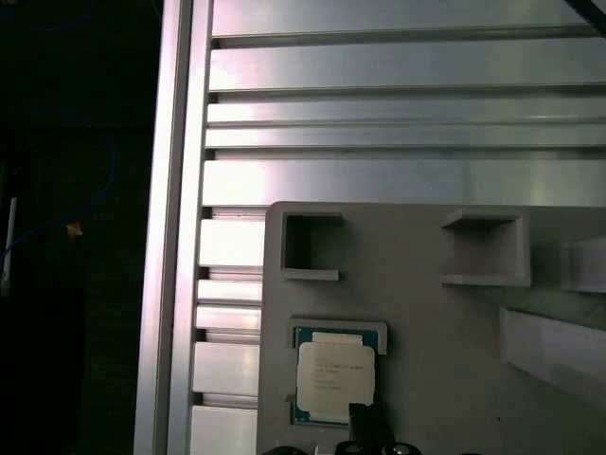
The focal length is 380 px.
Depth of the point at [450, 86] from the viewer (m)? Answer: 0.237
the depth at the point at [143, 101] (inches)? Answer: 45.6
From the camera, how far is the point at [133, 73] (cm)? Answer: 117.6
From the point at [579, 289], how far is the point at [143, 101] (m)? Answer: 1.235
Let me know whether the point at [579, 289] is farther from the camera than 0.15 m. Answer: yes
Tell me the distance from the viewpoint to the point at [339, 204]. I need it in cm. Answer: 23.3
